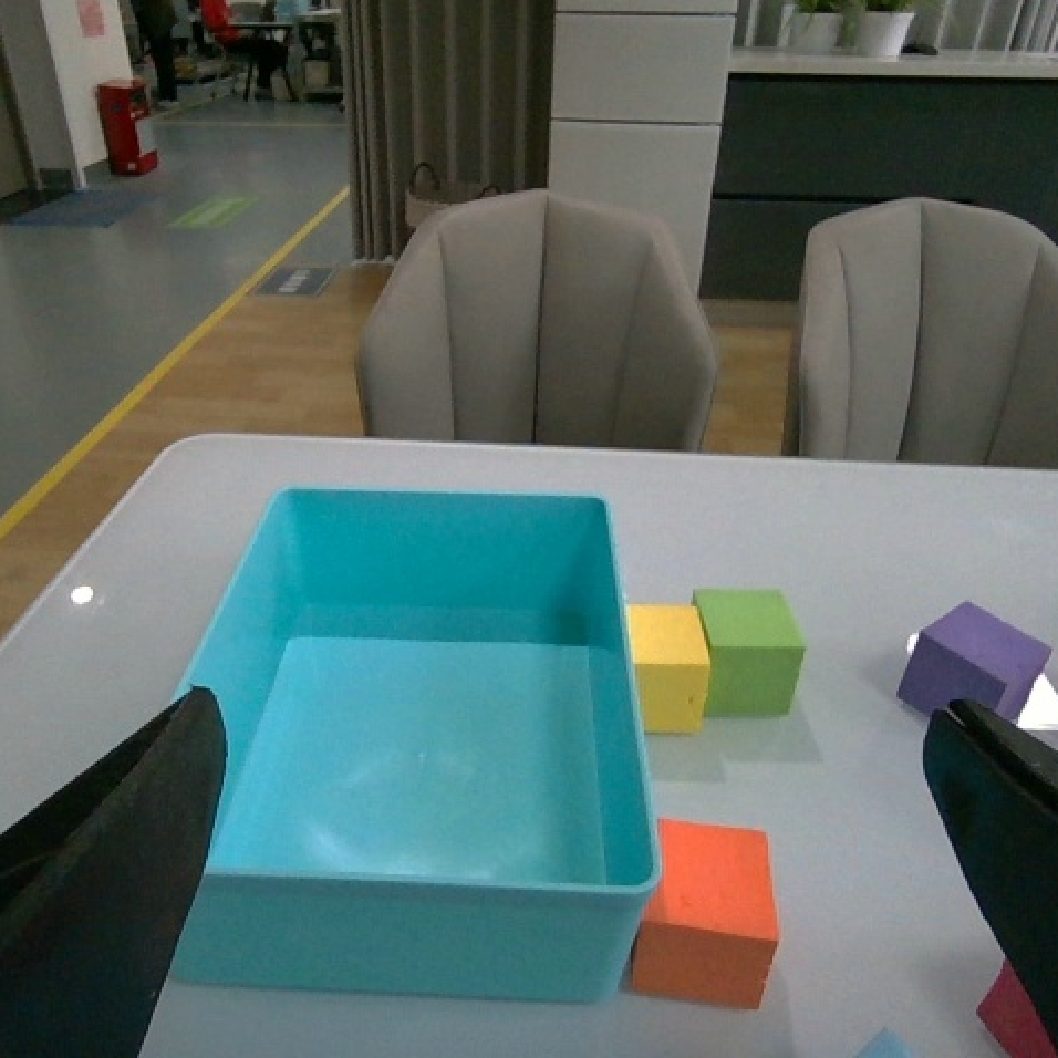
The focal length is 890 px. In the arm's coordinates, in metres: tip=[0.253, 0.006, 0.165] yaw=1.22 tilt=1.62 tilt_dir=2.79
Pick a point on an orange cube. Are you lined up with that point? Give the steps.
Orange cube: pixel (707, 937)
Where the gripper would land if lowered vertically: below the image
Offset right in the image ~ 0.100 m
Offset up in the image ~ 0.193 m
Image right, in the arm's axes = (cos(yaw), sin(yaw)) = (cos(1.22), sin(1.22)) = (0.344, 0.939)
Image up, in the arm's axes = (-sin(yaw), cos(yaw)) = (-0.939, 0.344)
Move = offset right * image right + offset up * image up = 0.100 * (0.344, 0.939) + 0.193 * (-0.939, 0.344) = (-0.147, 0.160) m
Goal = tip + move = (0.253, 0.006) + (-0.147, 0.160) = (0.106, 0.166) m
Length of the move = sqrt((-0.147)**2 + 0.160**2) = 0.217 m
Lined up (within 0.02 m)? 0.217 >= 0.02, so no
